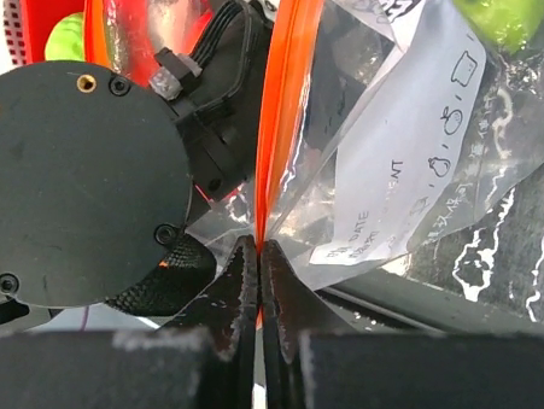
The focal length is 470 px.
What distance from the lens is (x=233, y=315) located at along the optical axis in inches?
3.35

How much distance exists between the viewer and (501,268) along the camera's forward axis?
12.06 inches

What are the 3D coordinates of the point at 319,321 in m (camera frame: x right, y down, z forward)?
(0.008, 0.020, 0.083)

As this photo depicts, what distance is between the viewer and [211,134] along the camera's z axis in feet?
0.59

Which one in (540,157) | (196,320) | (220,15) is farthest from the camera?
(540,157)

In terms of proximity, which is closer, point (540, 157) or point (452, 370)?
point (452, 370)

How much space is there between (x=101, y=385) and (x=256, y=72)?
158mm

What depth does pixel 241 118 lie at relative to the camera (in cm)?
18.2

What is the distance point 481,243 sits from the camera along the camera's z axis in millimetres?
310

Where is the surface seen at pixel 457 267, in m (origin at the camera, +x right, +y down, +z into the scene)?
(0.126, 0.042, 0.325)

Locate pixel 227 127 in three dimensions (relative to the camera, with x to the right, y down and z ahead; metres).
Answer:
(-0.017, -0.030, 0.180)

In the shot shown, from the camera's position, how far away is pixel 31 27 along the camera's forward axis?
0.46 m

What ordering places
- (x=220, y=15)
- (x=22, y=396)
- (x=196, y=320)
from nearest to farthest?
(x=22, y=396) → (x=196, y=320) → (x=220, y=15)

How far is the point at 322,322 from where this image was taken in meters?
0.08

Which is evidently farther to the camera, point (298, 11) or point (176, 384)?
point (298, 11)

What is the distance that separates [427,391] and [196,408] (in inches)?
0.64

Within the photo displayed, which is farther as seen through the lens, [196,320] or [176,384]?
[196,320]

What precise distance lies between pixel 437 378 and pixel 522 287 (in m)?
0.31

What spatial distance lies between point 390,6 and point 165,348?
0.14 m

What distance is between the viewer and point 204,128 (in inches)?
6.93

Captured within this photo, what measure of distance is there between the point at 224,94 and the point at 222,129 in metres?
0.01

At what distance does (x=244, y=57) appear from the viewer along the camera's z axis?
173mm
